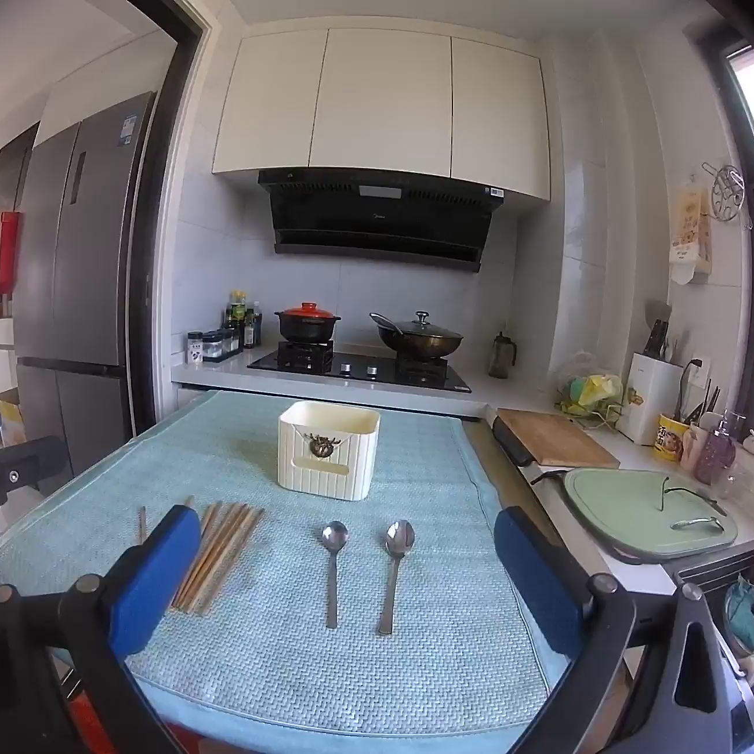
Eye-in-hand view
The real width of the cream utensil holder located at (327, 443) is roughly 0.16 m.
The real width of the red-lidded pot is roughly 0.20 m.
When the red-lidded pot and the cutting board located at (553, 438) are compared by distance to the camera, the closer is the cutting board.
The distance from the camera to the green tray is 0.45 m.
Of the two, the stove located at (292, 357) and the cream utensil holder located at (327, 443), the farther is the stove.
